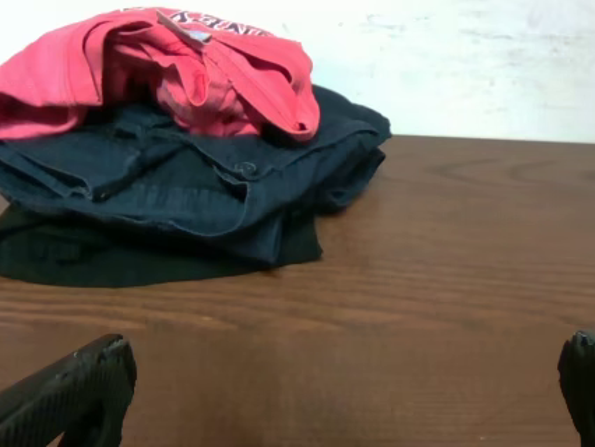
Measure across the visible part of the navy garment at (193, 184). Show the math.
True size ≈ 30.4 cm
Opposite edges: (11, 201), (377, 167)
Apparent size = √((377 − 11)² + (201 − 167)²) = 368 px
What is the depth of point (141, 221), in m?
0.296
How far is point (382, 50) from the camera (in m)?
0.569
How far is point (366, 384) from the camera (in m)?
0.285
